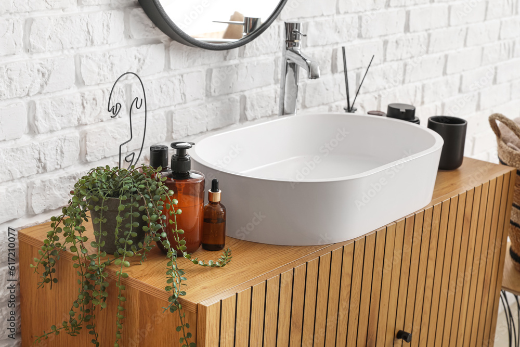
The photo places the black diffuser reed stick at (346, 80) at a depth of 1.85 metres.
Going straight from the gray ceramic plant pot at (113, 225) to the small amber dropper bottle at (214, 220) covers 0.16 metres.
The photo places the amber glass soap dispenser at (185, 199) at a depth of 1.31 metres.
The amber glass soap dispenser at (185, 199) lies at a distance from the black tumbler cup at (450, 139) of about 0.71 metres.
